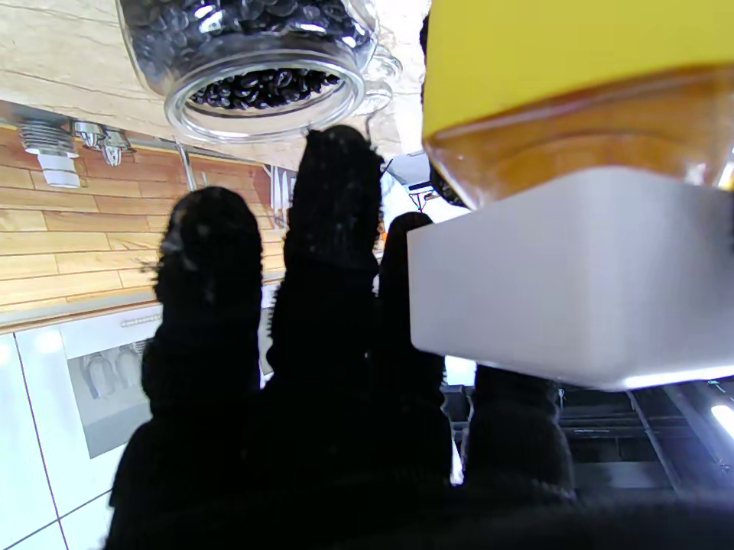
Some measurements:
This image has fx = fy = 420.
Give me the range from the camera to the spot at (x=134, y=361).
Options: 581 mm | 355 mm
581 mm
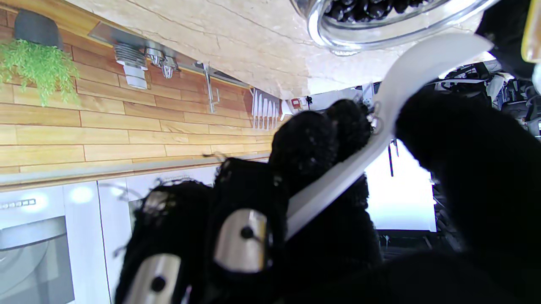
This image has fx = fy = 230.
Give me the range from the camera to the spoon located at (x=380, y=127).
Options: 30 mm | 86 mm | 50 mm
86 mm
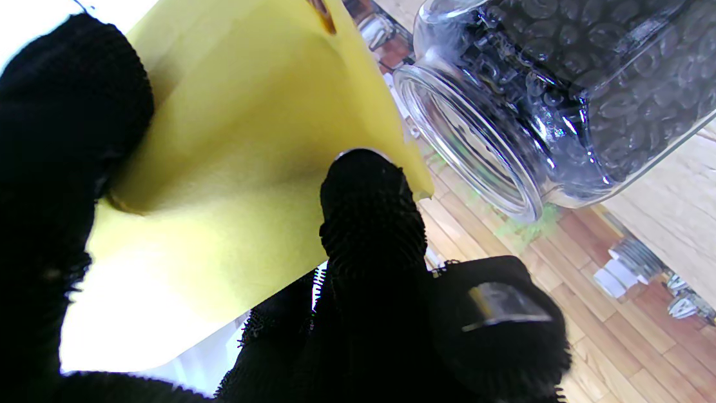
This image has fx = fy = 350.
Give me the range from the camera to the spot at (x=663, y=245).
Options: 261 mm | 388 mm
388 mm
